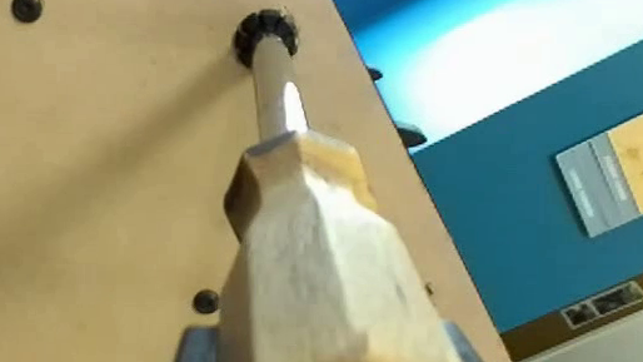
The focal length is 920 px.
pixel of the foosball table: [88, 148]
